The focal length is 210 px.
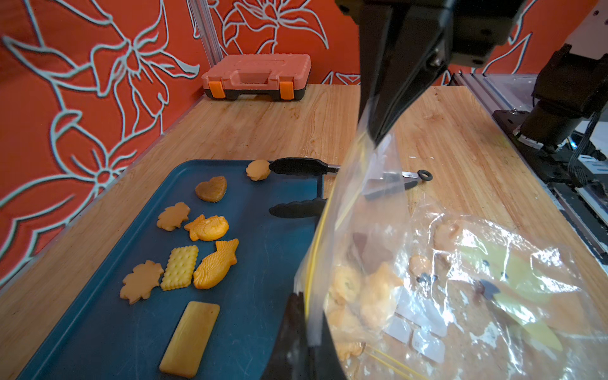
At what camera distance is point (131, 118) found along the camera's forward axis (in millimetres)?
445

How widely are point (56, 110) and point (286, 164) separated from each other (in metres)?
0.36

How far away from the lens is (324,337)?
0.07 m

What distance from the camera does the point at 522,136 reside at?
0.39m

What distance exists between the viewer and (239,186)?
35.4cm

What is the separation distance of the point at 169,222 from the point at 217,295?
131mm

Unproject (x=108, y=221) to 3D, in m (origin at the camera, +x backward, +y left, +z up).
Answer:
(-0.327, 0.307, -0.055)

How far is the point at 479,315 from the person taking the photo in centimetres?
21.6

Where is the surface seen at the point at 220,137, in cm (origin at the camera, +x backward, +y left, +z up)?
(-46.7, 19.2, 9.4)

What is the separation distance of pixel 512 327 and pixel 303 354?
0.26 m

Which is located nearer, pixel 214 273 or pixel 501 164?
pixel 214 273

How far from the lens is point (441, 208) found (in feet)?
1.01

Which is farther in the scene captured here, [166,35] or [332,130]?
[166,35]

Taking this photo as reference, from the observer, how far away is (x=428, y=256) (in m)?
0.26

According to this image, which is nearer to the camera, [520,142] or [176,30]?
[520,142]

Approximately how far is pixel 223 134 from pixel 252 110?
11.0cm

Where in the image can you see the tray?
(260,269)

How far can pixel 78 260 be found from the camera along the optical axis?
0.938 feet

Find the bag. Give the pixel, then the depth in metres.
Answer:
[460,250], 0.264 metres
